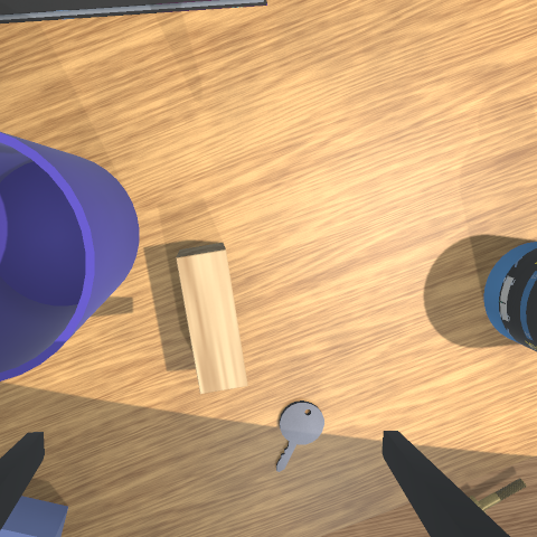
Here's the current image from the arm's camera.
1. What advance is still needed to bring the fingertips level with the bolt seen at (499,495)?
15.6 cm
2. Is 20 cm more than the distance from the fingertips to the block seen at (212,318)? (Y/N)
Y
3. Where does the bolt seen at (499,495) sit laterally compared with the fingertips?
Right by 17.7 cm
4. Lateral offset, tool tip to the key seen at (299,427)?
Right by 5.1 cm
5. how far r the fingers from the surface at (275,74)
20.9 cm
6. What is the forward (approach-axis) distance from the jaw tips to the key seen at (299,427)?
15.8 cm
